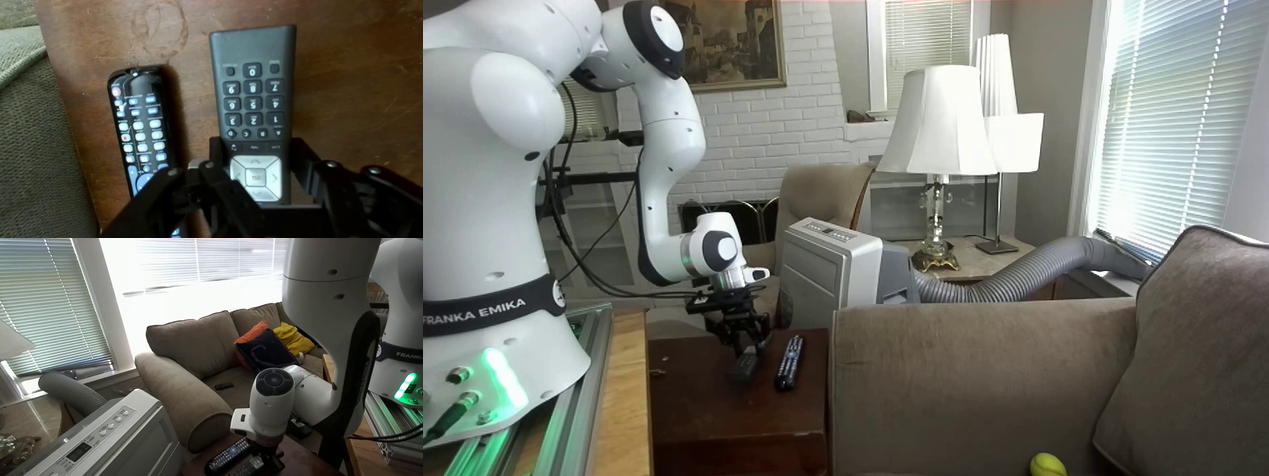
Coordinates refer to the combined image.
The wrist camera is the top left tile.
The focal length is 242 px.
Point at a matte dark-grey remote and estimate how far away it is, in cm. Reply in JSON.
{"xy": [254, 93], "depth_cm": 14.7}
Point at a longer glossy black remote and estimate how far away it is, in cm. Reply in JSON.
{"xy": [142, 125], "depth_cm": 20.8}
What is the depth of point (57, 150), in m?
0.241
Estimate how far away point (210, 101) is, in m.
0.222
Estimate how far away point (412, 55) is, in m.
0.191
